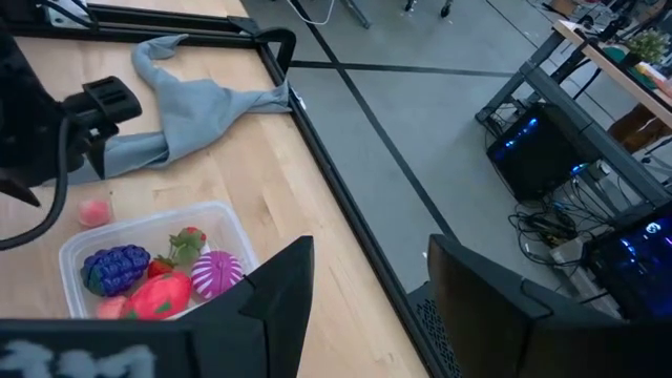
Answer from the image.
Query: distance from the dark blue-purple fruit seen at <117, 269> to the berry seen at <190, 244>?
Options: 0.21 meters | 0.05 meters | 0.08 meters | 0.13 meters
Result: 0.08 meters
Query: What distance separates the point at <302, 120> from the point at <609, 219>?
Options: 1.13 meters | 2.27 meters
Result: 2.27 meters
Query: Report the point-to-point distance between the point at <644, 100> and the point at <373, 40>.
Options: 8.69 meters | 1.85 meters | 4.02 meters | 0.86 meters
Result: 1.85 meters
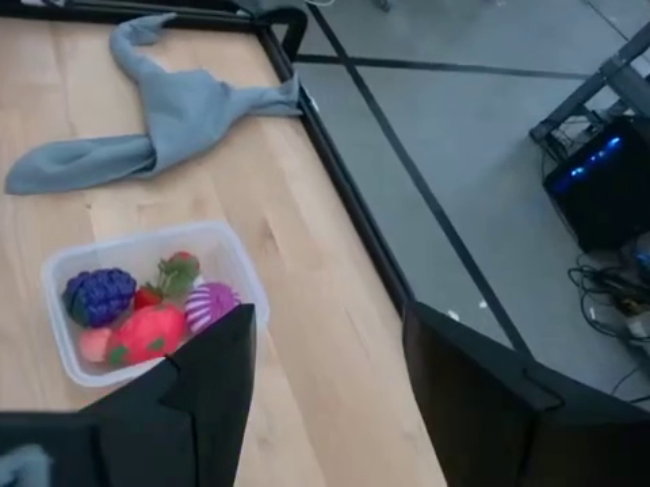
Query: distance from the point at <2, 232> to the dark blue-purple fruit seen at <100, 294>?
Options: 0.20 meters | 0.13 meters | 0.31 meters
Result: 0.13 meters
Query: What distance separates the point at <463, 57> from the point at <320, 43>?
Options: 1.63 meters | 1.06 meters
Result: 1.06 meters
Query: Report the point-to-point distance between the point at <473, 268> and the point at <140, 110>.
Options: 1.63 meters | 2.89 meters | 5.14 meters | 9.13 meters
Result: 1.63 meters
